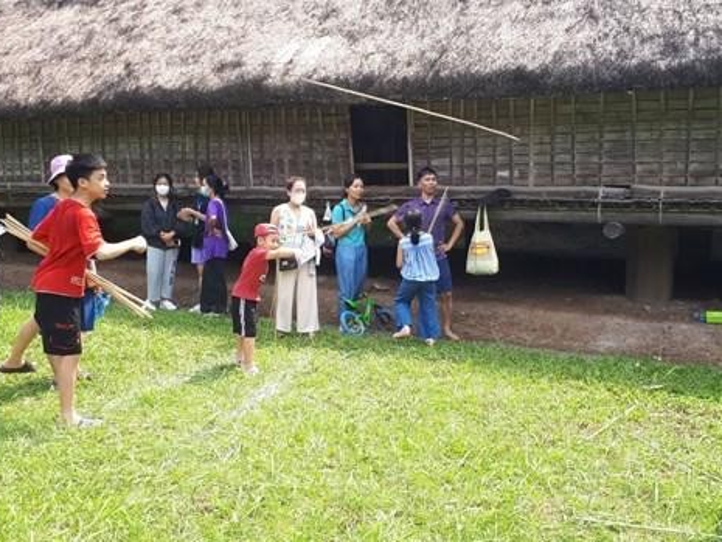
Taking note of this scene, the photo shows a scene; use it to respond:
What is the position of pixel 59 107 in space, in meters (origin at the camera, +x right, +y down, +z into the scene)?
(-4.18, -2.27, 10.53)

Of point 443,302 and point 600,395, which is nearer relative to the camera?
point 600,395

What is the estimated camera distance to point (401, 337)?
749 centimetres

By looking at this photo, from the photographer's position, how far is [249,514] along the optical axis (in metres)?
4.00

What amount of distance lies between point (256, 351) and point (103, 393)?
1.53 metres

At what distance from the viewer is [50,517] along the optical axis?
3959 millimetres

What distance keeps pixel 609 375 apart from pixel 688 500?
7.28ft

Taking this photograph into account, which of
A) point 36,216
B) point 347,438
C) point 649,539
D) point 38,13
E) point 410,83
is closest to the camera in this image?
point 649,539

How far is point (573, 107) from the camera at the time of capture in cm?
838

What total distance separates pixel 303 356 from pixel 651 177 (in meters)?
4.36

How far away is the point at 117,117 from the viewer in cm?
1138

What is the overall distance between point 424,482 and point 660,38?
5.32 metres

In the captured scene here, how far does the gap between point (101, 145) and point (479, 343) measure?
23.6 ft

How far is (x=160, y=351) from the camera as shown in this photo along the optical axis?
7.03 meters

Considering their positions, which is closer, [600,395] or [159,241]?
[600,395]

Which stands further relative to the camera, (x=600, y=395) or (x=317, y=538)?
(x=600, y=395)

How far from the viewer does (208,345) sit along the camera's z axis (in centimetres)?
730

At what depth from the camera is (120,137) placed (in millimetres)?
11493

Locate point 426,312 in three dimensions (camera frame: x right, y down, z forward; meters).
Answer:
(0.65, 0.41, 7.35)

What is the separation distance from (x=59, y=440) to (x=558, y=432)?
330 centimetres

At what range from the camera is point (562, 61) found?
7639 mm

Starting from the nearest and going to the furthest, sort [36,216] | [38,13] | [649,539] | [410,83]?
[649,539] → [36,216] → [410,83] → [38,13]

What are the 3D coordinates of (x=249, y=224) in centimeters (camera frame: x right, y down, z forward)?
(-214, -89, 1436)
